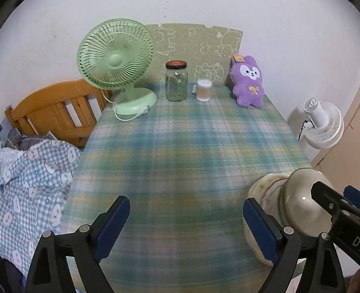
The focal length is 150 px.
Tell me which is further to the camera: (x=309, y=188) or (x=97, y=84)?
(x=97, y=84)

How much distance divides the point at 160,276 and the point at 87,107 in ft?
2.476

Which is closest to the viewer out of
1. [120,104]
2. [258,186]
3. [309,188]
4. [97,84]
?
[309,188]

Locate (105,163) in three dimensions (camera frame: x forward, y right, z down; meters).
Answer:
(0.356, -0.192, 0.042)

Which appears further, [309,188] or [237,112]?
[237,112]

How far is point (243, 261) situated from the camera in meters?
0.204

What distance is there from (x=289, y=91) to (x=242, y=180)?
2.131ft

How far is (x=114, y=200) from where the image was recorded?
29.3 cm

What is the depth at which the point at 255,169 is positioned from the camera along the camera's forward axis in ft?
1.127

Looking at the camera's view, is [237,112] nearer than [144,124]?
No

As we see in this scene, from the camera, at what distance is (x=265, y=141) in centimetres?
41.0

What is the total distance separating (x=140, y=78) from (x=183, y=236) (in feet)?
1.390

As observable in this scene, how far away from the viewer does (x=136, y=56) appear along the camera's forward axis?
1.066 ft

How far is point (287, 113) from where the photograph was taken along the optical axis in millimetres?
728

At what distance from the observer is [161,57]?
0.530 meters

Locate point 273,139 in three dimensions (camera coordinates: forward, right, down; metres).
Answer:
(0.418, 0.300, -0.026)

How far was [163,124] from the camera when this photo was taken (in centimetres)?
45.4

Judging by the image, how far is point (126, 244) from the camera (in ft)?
0.760

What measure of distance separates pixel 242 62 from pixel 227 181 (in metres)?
0.460

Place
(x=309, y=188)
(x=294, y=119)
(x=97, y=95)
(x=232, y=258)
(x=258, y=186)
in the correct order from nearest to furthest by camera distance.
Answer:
(x=309, y=188) → (x=232, y=258) → (x=258, y=186) → (x=97, y=95) → (x=294, y=119)

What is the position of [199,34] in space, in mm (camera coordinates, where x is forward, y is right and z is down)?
(457, 67, -432)

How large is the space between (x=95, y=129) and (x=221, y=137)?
15.85 inches

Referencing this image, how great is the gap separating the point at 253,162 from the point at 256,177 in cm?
4.7
